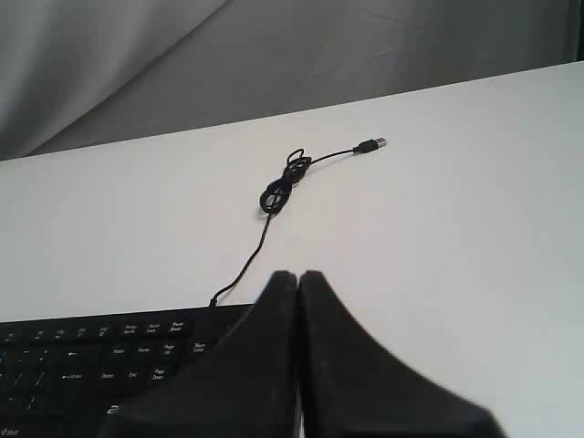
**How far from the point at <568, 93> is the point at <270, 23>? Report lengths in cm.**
64.5 cm

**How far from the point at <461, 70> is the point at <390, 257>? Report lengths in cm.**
77.9 cm

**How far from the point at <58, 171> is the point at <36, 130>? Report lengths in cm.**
57.3 cm

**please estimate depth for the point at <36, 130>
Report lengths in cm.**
116.3 cm

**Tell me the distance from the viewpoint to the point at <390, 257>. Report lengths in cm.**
37.3 cm

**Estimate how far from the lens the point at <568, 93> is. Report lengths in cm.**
52.8 cm

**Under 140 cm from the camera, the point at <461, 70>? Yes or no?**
yes

